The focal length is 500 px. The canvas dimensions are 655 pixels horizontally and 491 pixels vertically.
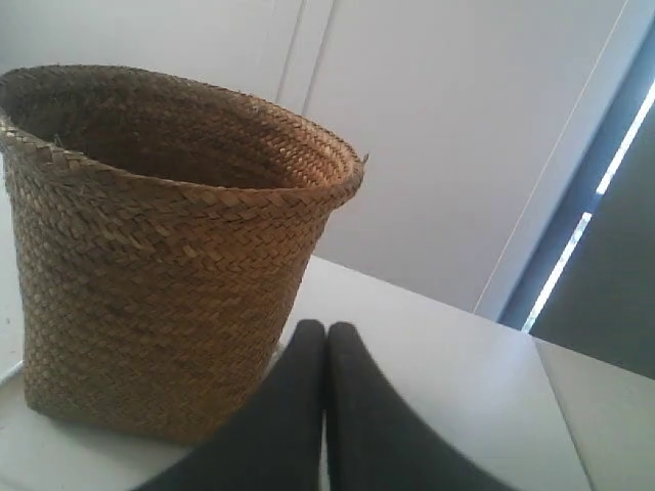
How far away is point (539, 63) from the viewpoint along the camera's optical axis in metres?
0.966

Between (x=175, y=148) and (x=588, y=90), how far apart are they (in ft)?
2.609

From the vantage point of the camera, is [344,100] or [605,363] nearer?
[605,363]

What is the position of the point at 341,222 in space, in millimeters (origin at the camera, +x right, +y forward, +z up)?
(34, 1179, 3)

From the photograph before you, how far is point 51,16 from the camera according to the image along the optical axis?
3.893ft

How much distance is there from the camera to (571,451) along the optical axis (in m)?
0.548

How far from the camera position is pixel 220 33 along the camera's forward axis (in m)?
1.100

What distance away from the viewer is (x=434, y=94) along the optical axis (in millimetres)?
1028

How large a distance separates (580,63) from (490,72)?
160 millimetres

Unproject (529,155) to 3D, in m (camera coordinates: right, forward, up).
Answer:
(0.409, 1.024, 0.137)

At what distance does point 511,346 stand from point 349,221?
20.71 inches

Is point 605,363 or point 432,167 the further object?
point 432,167

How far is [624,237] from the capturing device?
3.092ft

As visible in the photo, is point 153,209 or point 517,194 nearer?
point 153,209

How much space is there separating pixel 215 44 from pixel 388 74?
1.271ft

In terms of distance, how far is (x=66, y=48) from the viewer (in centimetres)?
120.8

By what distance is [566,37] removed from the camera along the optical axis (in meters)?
0.940

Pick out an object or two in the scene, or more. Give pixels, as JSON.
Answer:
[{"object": "bright strip", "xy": [558, 270]}]
